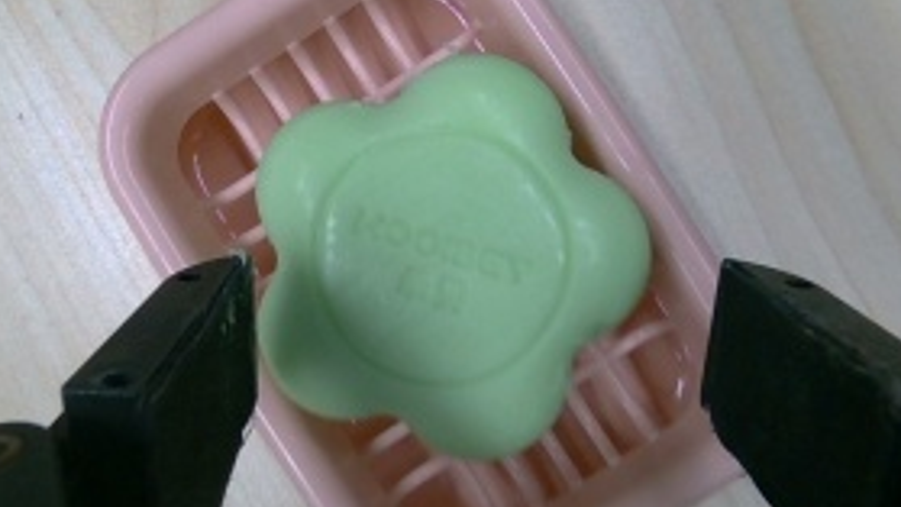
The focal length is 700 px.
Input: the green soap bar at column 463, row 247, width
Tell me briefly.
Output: The width of the green soap bar at column 463, row 247 is 5.9 centimetres.
